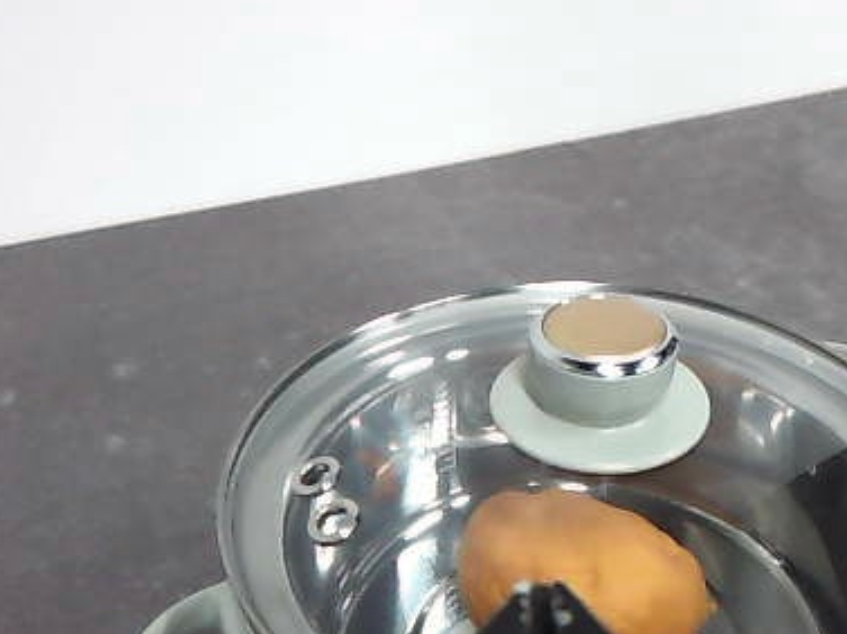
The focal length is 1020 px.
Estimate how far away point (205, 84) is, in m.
0.736
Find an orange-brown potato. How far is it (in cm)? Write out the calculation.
Position in the image: (643, 585)
Endpoints: (464, 541), (713, 608)
Size in the image = √((713 - 464)² + (608 - 541)²) = 258 px
Actual size ≈ 8.8 cm
Depth = focal length · actual size / size in the image = 1020 · 8.8 / 258 = 34.8 cm
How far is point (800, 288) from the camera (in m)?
0.711
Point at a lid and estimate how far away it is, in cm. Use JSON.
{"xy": [812, 500], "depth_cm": 39.5}
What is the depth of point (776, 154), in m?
0.897
